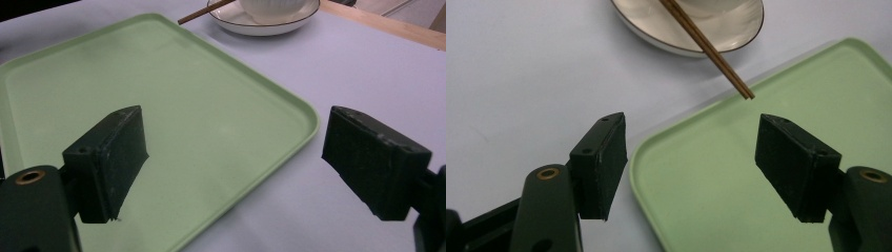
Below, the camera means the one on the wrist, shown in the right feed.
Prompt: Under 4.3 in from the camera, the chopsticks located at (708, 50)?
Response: no

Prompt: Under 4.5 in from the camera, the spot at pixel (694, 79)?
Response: no

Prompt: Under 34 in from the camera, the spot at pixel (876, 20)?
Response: yes

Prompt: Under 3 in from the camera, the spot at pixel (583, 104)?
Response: no

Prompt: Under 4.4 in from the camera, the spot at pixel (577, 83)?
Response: no

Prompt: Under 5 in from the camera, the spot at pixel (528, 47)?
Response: no

